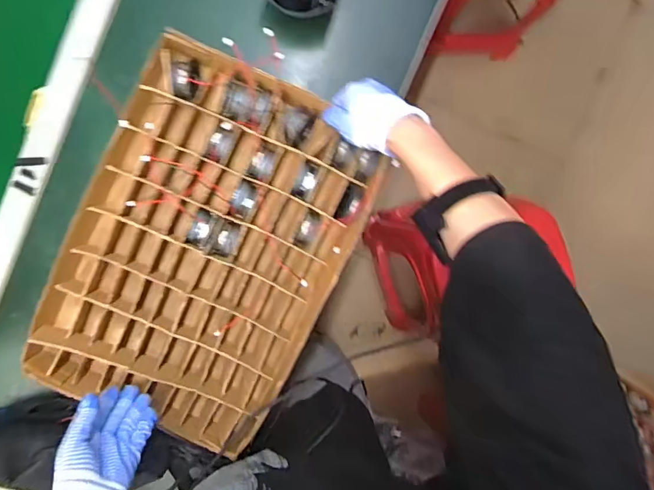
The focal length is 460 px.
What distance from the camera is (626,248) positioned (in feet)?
5.299

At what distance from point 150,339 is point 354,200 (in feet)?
1.113

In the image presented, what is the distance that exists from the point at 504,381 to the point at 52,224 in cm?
59.6

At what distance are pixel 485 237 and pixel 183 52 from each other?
1.364 ft

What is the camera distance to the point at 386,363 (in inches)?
55.02

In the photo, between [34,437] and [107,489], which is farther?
[34,437]

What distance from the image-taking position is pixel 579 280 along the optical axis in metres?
1.771

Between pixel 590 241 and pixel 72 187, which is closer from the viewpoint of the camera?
pixel 72 187

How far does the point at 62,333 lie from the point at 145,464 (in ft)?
0.635

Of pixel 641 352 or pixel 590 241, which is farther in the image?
pixel 590 241

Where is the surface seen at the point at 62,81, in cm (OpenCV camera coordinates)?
(-34.9, -21.6, 57.4)

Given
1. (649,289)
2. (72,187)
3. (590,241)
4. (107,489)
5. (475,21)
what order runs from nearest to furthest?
(107,489) < (72,187) < (475,21) < (649,289) < (590,241)

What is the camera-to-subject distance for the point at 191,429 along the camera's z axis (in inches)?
23.25

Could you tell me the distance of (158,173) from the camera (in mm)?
577

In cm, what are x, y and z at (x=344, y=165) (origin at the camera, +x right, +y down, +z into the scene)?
(2.1, -10.0, 57.9)

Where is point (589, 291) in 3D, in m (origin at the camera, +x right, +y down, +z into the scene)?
(0.949, 0.168, 1.751)

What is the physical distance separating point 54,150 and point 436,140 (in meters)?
0.486

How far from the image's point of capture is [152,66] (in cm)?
53.3

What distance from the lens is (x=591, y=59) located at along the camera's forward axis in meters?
1.698

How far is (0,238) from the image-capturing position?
0.579m

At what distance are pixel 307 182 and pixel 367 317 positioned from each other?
2.964 feet

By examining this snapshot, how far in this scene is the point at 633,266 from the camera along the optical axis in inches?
62.13

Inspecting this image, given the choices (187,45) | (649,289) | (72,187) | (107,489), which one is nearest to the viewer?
(107,489)
